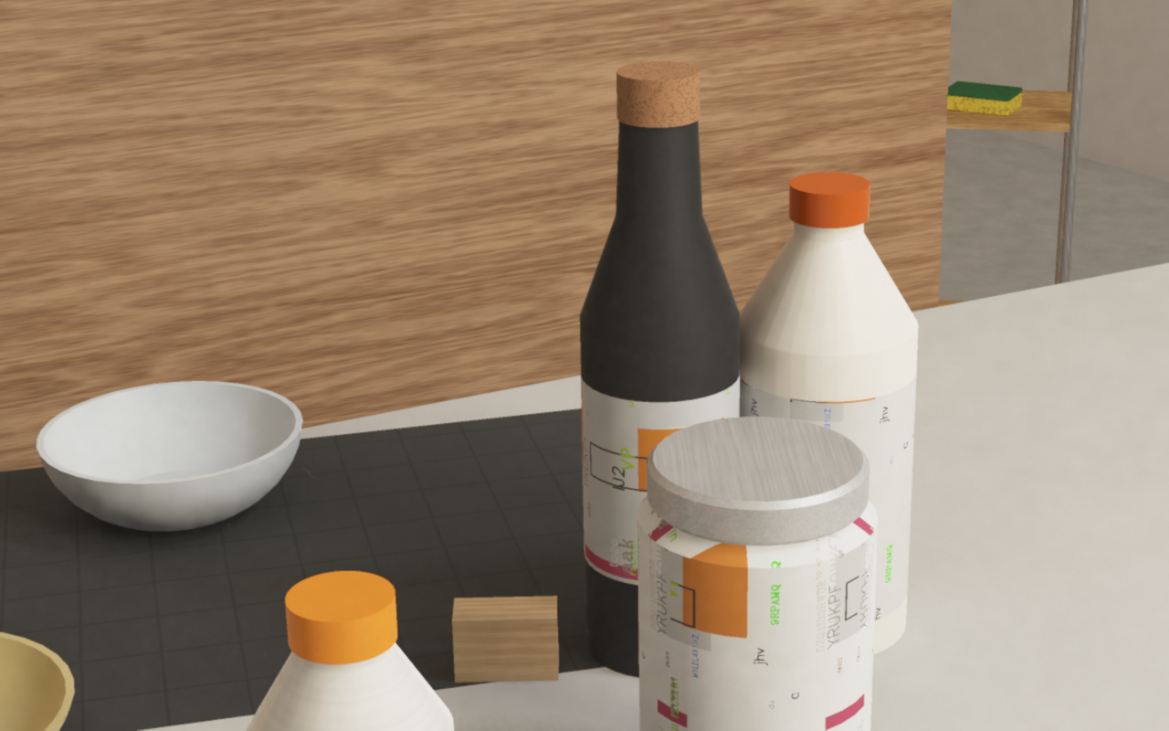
From the block near 505,639 to the bottle near 647,338 it is 13 centimeters.
From the viewpoint of this photo, the bottle near 647,338 is 75 centimeters away.
The spot at 233,369 is at a depth of 140 centimeters.
The camera is separated from the block near 505,639 by 80 centimeters.
